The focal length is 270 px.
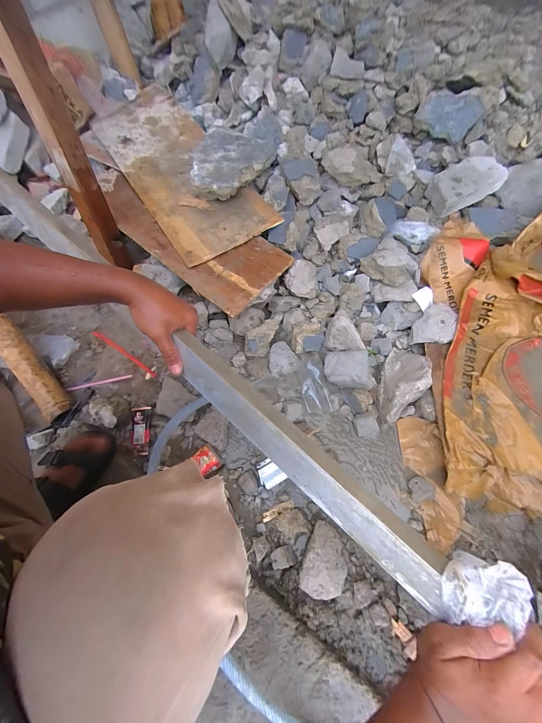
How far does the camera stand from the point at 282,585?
1.666 ft

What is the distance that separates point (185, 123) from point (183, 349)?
102.3 centimetres

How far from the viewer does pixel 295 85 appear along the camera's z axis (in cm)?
87.9

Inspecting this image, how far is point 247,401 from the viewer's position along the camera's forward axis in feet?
1.11

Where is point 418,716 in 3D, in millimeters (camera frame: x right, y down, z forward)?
(134, 323, 246)

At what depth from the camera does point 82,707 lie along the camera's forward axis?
134 mm

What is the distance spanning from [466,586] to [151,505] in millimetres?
289

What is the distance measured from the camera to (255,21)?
3.408ft

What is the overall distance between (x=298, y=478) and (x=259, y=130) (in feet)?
3.40

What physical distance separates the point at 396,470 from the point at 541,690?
37.6cm

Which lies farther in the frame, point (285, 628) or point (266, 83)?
point (266, 83)

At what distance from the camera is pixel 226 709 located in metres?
0.41

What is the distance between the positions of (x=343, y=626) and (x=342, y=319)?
0.60 meters

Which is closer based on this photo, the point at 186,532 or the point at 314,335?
the point at 186,532

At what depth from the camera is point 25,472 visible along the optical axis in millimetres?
355

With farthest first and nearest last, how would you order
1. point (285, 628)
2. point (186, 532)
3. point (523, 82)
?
point (523, 82) → point (285, 628) → point (186, 532)

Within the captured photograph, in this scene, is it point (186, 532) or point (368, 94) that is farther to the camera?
point (368, 94)

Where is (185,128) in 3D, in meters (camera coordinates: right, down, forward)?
(-0.295, -0.805, 0.937)

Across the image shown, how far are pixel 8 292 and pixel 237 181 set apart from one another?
650mm

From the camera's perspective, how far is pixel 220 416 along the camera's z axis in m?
0.62

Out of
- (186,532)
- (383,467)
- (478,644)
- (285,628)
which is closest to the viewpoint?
(186,532)

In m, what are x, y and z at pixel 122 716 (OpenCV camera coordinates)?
(-0.077, 0.184, 0.140)

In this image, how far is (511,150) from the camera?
0.81 metres
